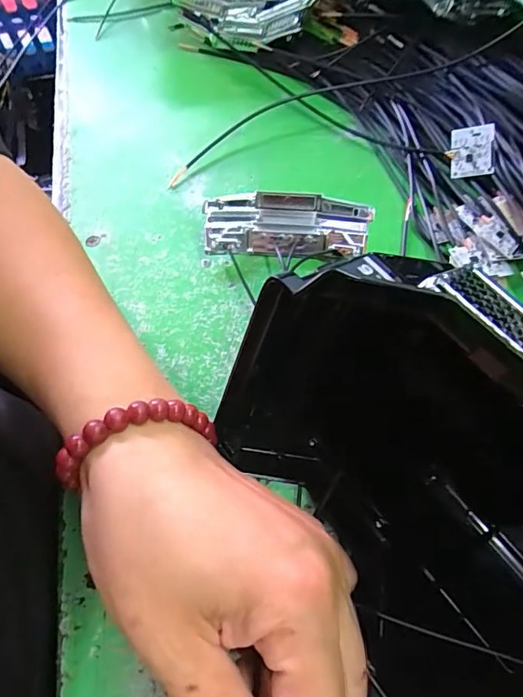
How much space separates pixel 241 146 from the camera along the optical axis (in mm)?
347

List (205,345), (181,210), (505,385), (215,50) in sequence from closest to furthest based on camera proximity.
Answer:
(505,385)
(205,345)
(181,210)
(215,50)

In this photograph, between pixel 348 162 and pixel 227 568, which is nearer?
pixel 227 568

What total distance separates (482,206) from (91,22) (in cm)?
38.0

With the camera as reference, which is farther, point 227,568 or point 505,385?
point 505,385

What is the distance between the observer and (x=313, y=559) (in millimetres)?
145

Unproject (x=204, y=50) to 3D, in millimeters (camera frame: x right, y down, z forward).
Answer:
(-48, -253, 407)

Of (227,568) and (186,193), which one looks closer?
(227,568)

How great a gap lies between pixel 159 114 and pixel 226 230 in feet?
0.535

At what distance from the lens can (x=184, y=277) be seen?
29.3 cm

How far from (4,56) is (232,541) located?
0.981m

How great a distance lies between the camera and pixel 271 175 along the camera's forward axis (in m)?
0.347

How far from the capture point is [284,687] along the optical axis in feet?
0.438

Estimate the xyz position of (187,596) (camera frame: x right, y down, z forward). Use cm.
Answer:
(-2.1, 7.1, 13.7)

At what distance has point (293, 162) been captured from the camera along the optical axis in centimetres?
34.9

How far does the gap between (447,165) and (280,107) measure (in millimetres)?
130

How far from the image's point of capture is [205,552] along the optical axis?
0.453 ft

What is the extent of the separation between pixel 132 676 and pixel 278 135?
339mm

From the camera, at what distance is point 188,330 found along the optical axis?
27.5 cm

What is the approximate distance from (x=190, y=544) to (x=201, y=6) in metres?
0.420

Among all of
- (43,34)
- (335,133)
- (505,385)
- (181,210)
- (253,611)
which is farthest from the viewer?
(43,34)

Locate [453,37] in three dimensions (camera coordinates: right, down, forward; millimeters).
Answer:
(147, -238, 367)

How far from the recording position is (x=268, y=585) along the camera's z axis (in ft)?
0.446
